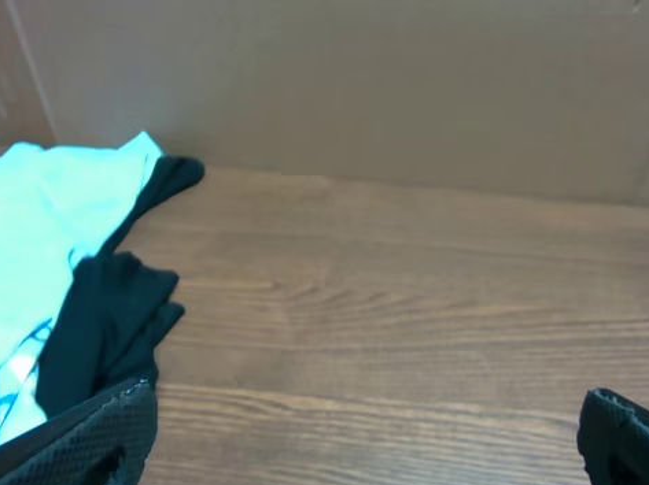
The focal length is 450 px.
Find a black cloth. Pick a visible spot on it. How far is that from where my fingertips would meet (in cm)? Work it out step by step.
Where the fingertips would meet: at (365, 405), depth ≈ 9.5 cm
Black cloth: at (117, 317), depth ≈ 31.4 cm
Ahead = object depth − fingertip depth = 31.4 − 9.5 = 21.9 cm
Right of the fingertips ≈ -17.8 cm
Down from the fingertips ≈ 1.5 cm
Distance = √(ahead² + right² + down²) = √(21.9² + (-17.8)² + 1.5²) = 28.3 cm
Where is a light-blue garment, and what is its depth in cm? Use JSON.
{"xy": [26, 218], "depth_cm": 38.7}
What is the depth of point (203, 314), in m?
0.360
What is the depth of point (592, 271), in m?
0.467
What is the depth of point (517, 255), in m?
0.484
